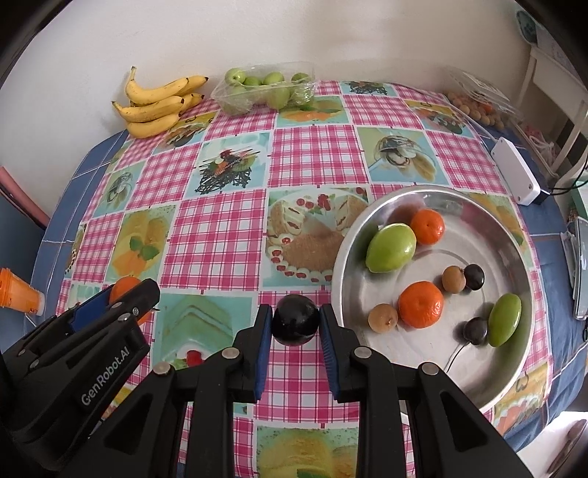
Is the surface at (413, 298) more in the foreground than the surface at (218, 375)? True or false?
=> False
Distance between the surface at (248, 67) and the surface at (218, 375) please
Use centimeters.
=> Approx. 49 cm
What's the range from the camera to the surface at (182, 358), in centimeters?
=> Approx. 19 cm
Which lies at a shorter distance from the camera: the surface at (271, 121) or the surface at (350, 382)?
=> The surface at (350, 382)
